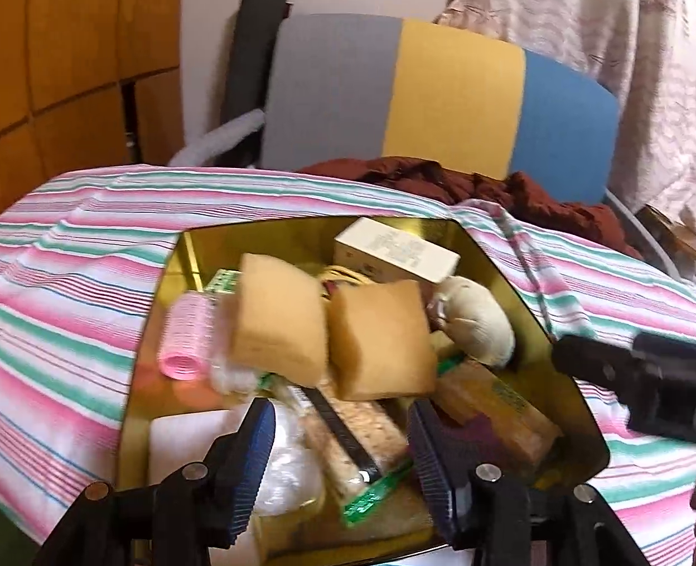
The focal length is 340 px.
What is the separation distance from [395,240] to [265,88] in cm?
96.7

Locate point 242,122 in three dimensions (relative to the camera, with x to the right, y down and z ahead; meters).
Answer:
(-0.292, -0.458, 0.862)

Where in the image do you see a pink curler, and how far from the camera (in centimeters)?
(184, 337), 21.2 centimeters

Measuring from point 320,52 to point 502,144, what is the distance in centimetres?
59.9

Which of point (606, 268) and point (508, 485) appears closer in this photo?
point (508, 485)

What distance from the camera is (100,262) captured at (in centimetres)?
31.8

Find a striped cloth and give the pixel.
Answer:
[42,270]

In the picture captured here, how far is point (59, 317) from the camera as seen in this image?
253mm

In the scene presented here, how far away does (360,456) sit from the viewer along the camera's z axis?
0.166m

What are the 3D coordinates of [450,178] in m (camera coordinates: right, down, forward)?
(0.276, -0.284, 0.870)

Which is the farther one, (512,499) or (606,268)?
(606,268)

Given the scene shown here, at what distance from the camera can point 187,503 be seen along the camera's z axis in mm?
58

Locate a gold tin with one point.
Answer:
[560, 371]

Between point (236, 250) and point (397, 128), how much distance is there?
0.776m

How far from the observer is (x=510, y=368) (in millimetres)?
255

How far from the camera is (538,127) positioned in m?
0.840

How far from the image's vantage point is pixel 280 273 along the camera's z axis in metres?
0.202

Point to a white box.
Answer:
(399, 254)

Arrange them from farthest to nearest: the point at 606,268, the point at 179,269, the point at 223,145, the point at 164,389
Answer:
the point at 223,145, the point at 606,268, the point at 179,269, the point at 164,389

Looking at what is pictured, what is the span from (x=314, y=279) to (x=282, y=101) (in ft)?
3.023

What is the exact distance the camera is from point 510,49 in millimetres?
768

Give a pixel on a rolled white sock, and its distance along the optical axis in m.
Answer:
[477,324], 0.215 m

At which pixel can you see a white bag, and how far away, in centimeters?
[287, 460], 15.0 centimeters
